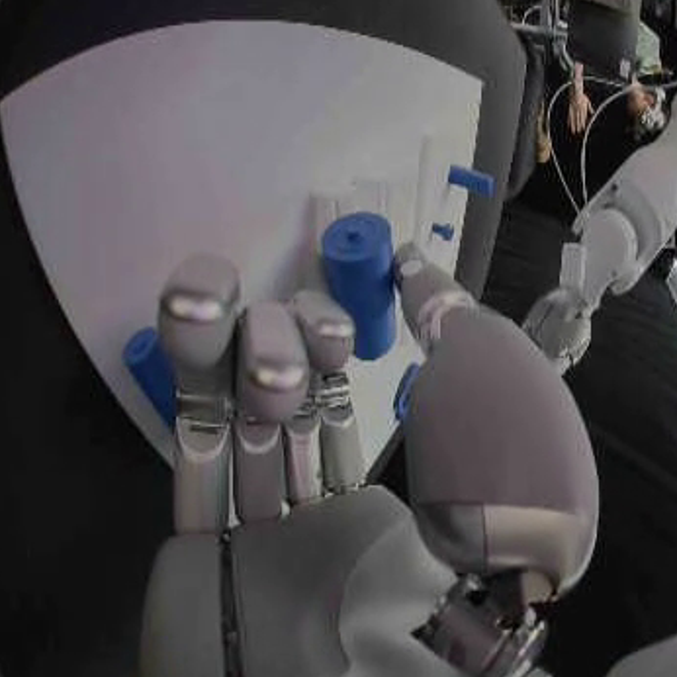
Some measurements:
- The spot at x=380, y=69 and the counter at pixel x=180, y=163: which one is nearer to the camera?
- The counter at pixel x=180, y=163
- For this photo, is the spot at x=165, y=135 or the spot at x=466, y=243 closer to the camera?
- The spot at x=165, y=135
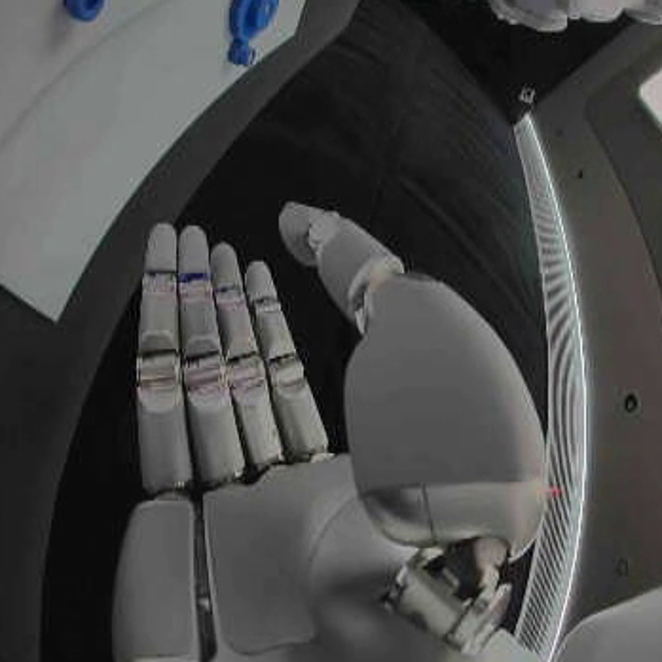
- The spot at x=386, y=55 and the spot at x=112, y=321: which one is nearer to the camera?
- The spot at x=112, y=321
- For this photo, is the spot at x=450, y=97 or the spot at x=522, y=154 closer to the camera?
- The spot at x=450, y=97
